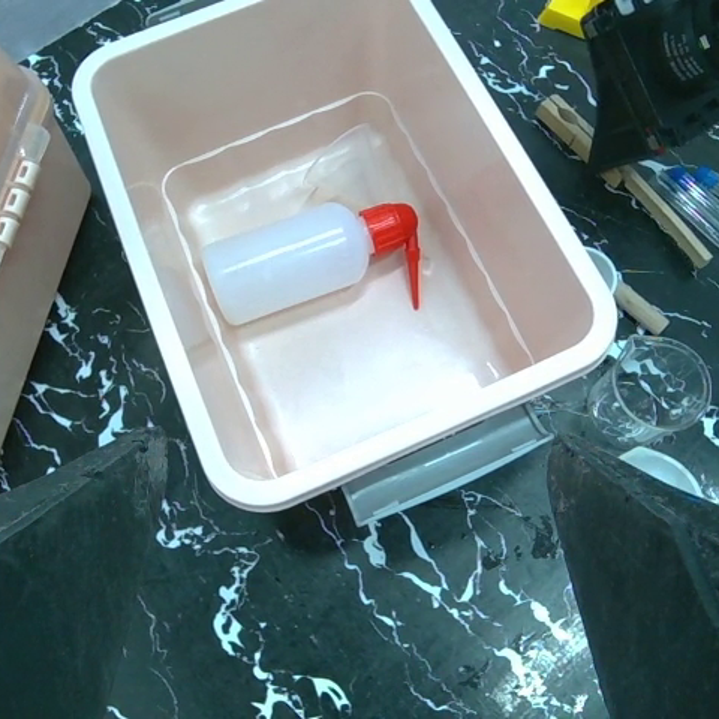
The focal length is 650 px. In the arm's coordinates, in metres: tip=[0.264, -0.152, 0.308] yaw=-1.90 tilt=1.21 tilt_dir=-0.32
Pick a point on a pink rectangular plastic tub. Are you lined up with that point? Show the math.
Pink rectangular plastic tub: pixel (223, 96)
Going straight down, the gripper lands at: (369, 516)
Gap right in the picture ≈ -0.098 m
Gap up in the picture ≈ 0.280 m
Picture right, in the arm's axes = (cos(yaw), sin(yaw)) = (cos(-1.90), sin(-1.90)) = (-0.323, -0.946)
Picture up, in the arm's axes = (-sin(yaw), cos(yaw)) = (0.946, -0.323)
Move = gap right × picture right + gap up × picture up = -0.098 × (-0.323, -0.946) + 0.280 × (0.946, -0.323) = (0.297, 0.002) m
Goal = tip + move = (0.264, -0.152) + (0.297, 0.002) = (0.561, -0.150) m
Length of the move = √(0.297² + 0.002²) = 0.297 m
Lined up (within 0.02 m)? 0.297 ≥ 0.02, so no
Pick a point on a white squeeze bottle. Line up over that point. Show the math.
White squeeze bottle: pixel (294, 261)
Going straight down, the gripper lands at: (369, 516)
Gap right in the picture ≈ -0.052 m
Gap up in the picture ≈ 0.176 m
Picture right, in the arm's axes = (cos(yaw), sin(yaw)) = (cos(-1.90), sin(-1.90)) = (-0.323, -0.946)
Picture up, in the arm's axes = (-sin(yaw), cos(yaw)) = (0.946, -0.323)
Move = gap right × picture right + gap up × picture up = -0.052 × (-0.323, -0.946) + 0.176 × (0.946, -0.323) = (0.183, -0.008) m
Goal = tip + move = (0.264, -0.152) + (0.183, -0.008) = (0.447, -0.160) m
Length of the move = √(0.183² + (-0.008)²) = 0.183 m
Lined up to begin with (within 0.02 m)? 0.183 ≥ 0.02, so no
